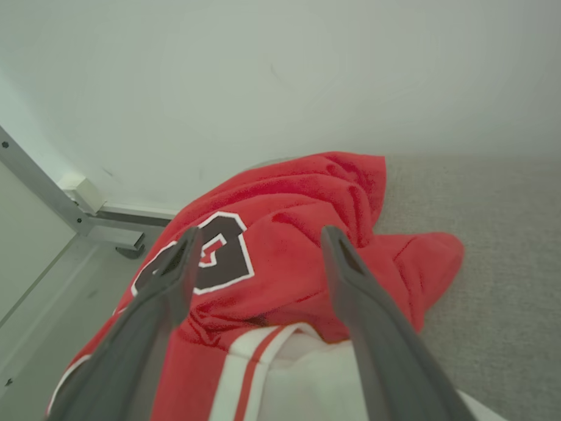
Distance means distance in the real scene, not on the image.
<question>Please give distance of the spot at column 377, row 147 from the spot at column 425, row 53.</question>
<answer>0.120 m</answer>
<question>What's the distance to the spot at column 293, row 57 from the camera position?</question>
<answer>0.377 m</answer>
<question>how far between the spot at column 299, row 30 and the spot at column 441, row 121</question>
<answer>0.203 m</answer>
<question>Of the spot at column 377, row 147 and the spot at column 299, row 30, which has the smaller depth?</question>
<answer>the spot at column 299, row 30</answer>
